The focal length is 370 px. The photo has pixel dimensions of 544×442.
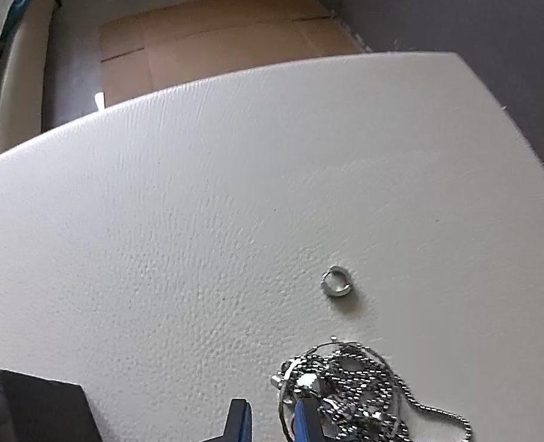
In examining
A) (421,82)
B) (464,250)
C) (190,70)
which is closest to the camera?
(464,250)

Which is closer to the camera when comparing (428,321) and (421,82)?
(428,321)

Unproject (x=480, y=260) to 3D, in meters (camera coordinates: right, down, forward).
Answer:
(0.102, 0.014, 0.160)

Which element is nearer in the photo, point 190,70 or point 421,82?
point 421,82

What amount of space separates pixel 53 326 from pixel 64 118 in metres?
0.843

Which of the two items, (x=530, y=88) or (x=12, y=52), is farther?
(x=12, y=52)

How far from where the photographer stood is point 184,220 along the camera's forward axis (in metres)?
0.162

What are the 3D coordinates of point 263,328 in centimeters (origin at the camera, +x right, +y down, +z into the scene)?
(-0.3, 4.2, 14.1)

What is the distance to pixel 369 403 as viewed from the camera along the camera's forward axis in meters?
0.125

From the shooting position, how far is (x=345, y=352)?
0.447 ft

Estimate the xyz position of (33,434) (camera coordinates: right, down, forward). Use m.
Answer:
(-0.066, 0.053, 0.073)

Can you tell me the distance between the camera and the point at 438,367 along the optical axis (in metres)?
0.135

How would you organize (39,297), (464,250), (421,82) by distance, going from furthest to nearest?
(421,82) → (464,250) → (39,297)

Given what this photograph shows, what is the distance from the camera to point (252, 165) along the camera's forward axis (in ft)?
0.581

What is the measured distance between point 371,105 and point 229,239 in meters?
0.115

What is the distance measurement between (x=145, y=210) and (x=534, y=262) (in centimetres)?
19.8

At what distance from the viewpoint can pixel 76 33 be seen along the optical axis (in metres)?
0.988

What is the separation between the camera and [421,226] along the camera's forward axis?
0.167 meters

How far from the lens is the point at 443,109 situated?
0.678 ft

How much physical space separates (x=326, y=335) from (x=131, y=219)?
0.327 ft

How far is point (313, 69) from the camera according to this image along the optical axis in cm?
21.5

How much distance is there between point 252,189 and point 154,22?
1.089m

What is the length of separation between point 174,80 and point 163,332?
841 millimetres
